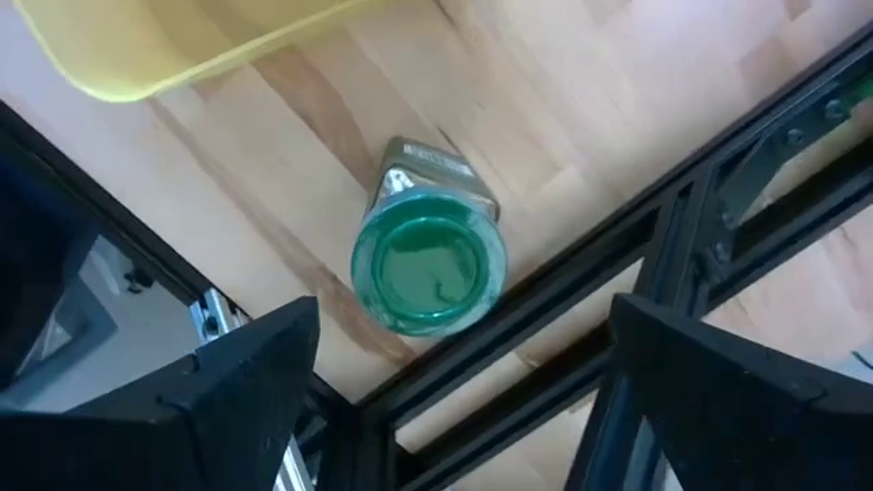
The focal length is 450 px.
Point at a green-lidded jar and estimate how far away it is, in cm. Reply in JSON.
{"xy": [426, 266], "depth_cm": 13.1}
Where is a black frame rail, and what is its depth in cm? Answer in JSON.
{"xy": [573, 300], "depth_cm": 23.7}
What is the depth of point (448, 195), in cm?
12.5
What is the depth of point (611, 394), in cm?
15.3
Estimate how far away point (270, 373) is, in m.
0.08
